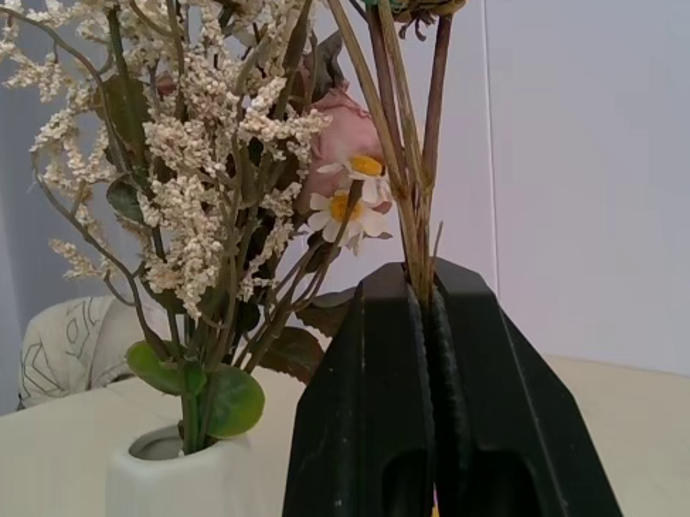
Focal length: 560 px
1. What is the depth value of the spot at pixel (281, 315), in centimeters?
approx. 18.4 cm
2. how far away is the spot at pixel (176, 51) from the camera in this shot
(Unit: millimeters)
approx. 146 mm
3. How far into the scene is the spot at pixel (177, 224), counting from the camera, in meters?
approx. 0.160 m
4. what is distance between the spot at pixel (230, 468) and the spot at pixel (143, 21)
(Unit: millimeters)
approx. 143 mm
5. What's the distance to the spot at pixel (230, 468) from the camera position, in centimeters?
approx. 19.4 cm
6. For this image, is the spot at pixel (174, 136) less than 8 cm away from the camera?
no
